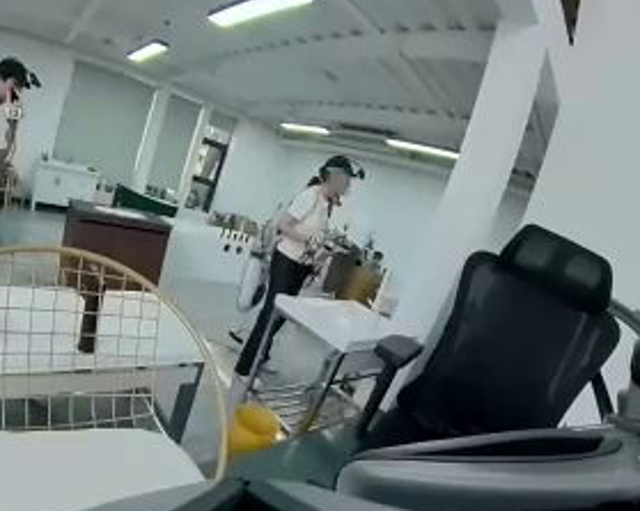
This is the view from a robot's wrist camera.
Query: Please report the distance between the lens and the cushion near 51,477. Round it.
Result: Roughly 0.3 metres.
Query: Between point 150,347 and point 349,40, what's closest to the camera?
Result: The nearer one is point 150,347.
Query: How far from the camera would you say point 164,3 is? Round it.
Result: Looks like 3.1 metres.
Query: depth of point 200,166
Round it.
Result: Maybe 5.4 metres.
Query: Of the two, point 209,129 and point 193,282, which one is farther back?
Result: I'd go with point 209,129.
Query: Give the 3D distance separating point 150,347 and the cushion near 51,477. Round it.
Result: roughly 0.5 metres
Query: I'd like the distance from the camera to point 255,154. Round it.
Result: I'd say 5.4 metres.
